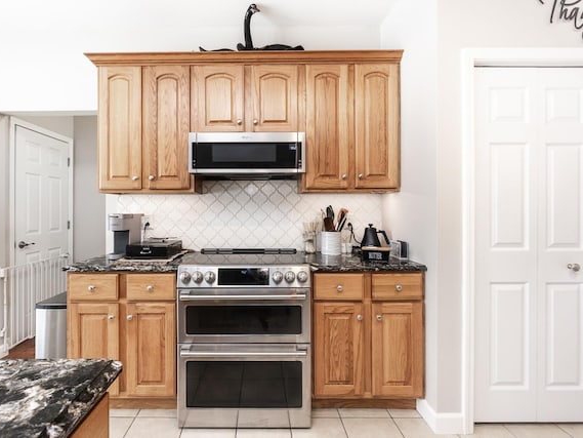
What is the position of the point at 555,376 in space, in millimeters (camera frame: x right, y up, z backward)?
(1571, -939, -2298)

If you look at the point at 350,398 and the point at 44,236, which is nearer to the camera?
the point at 350,398

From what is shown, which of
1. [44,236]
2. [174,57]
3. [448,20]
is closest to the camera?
[448,20]

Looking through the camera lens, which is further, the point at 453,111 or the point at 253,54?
the point at 253,54

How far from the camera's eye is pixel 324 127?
9.00 ft

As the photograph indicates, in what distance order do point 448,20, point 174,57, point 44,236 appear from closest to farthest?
point 448,20 → point 174,57 → point 44,236

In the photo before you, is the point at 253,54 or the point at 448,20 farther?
the point at 253,54

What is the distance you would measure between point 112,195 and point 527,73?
3.07m

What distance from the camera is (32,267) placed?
3633 mm

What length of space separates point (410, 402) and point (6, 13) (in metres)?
4.05

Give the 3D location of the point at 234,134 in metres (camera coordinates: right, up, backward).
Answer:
(-0.40, 0.59, -2.62)

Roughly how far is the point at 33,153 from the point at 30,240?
2.82 feet

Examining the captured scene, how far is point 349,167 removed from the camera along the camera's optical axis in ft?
9.05

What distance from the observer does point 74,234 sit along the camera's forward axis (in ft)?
14.6

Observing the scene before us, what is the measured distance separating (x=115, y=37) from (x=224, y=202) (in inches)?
64.6

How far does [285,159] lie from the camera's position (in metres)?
2.63

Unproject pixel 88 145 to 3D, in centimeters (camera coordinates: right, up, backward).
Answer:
(-242, 88, -442)

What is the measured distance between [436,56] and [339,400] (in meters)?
2.22

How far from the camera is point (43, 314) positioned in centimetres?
249

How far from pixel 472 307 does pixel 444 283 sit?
21 cm

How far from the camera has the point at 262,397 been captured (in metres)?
2.28

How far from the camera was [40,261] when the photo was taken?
3779 mm

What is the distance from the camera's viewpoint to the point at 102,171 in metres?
2.70
